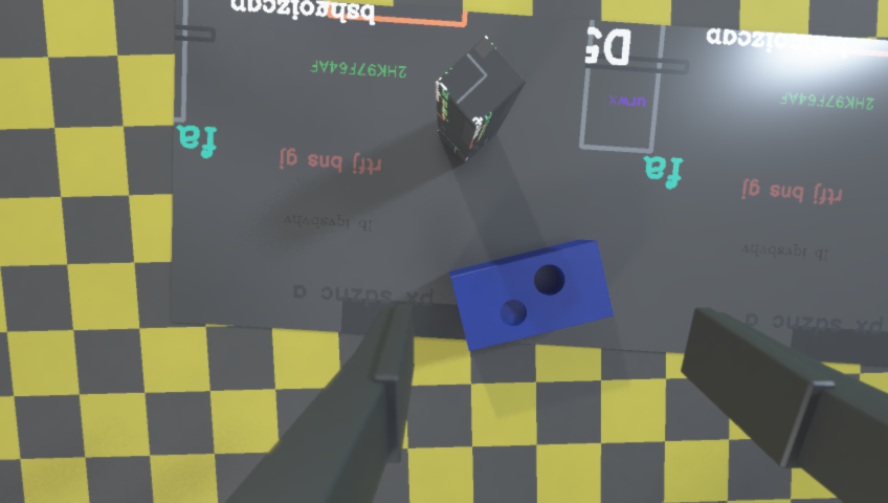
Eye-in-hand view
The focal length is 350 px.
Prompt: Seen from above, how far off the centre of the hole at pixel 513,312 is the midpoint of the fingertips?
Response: 0.03 metres.

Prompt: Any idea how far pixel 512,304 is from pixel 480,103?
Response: 0.13 metres.

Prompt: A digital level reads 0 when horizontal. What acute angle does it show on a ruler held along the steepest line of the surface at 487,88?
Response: 0 deg.

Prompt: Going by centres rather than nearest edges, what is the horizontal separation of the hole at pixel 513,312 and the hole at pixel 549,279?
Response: 0.03 metres.

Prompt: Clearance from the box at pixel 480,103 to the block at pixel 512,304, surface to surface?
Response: 0.07 metres.

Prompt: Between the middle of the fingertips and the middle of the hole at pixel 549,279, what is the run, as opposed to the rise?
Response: 0.04 metres.

